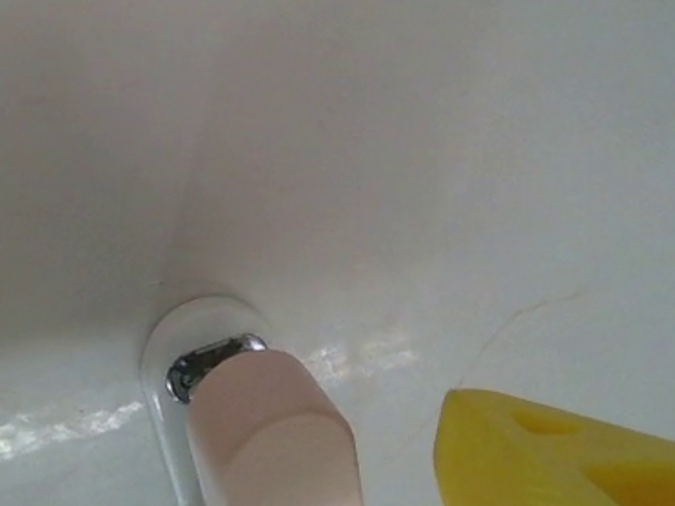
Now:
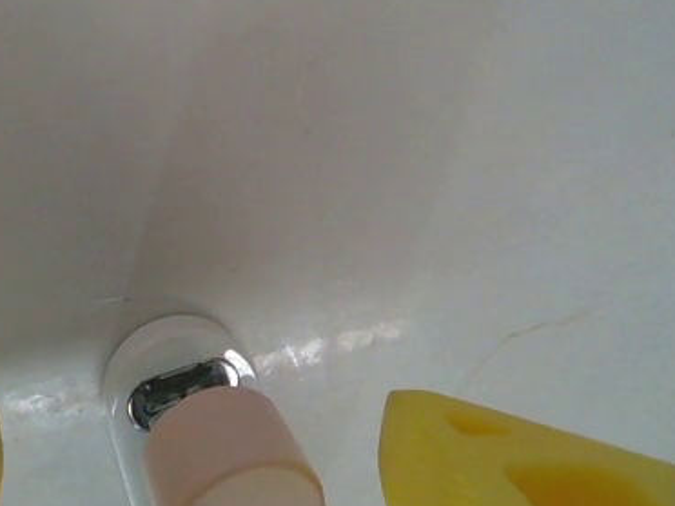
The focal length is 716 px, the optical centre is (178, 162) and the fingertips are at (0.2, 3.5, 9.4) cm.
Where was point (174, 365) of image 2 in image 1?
[207, 341]
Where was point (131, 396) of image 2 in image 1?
[169, 372]
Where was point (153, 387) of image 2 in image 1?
[189, 362]
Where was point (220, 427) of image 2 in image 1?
[256, 381]
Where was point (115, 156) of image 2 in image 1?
[146, 151]
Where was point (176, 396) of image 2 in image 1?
[211, 367]
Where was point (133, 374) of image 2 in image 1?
[170, 350]
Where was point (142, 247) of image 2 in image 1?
[175, 234]
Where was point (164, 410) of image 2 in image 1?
[200, 381]
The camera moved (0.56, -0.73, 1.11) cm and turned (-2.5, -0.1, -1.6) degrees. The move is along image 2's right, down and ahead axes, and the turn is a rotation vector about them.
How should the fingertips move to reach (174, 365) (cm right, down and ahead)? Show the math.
Match in image 1: (207, 341)
Lens distortion: small
Corrected for the turn = (207, 341) rotated by (2.5, 0.1, 1.6) degrees = (203, 309)
Shift in y = 309 - 365 = -56 px
Pixels from centre = 309 - 162 = 147 px
Depth = (focal length * move down - pixels from centre * move ahead) / shift = (716 * (-0.73) - 147 * 1.11) / (-56) = (-522.68 - 163.17) / (-56) = -685.85 / (-56) = 12.2 cm
Right of the camera = (x - centre x) * depth / focal length = (174 - 178) * 12.2 / 716 = -0.1 cm
Down from the camera = (y - centre y) * depth / focal length = (365 - 162) * 12.2 / 716 = 3.5 cm
Offset = (right, down, depth) - fingertips = (-0.1, 3.5, 12.2) - (0.2, 3.5, 9.4) = (-0.3, 0.0, 2.8) cm
Between the fingers? no
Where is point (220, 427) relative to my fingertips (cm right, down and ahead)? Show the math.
Match in image 1: (256, 381)
Lens distortion: small
Corrected for the turn = (256, 381) rotated by (2.5, 0.1, 1.6) degrees = (251, 349)
Shift in y = 349 - 427 = -78 px
Pixels from centre = 349 - 162 = 187 px
Depth = (focal length * move down - pixels from centre * move ahead) / shift = (716 * (-0.73) - 187 * 1.11) / (-78) = (-522.68 - 207.57) / (-78) = -730.25 / (-78) = 9.4 cm
Right of the camera = (x - centre x) * depth / focal length = (220 - 178) * 9.4 / 716 = 0.6 cm
Down from the camera = (y - centre y) * depth / focal length = (427 - 162) * 9.4 / 716 = 3.5 cm
Offset = (right, down, depth) - fingertips = (0.6, 3.5, 9.4) - (0.2, 3.5, 9.4) = (0.4, 0.0, 0.0) cm
Between the fingers? yes
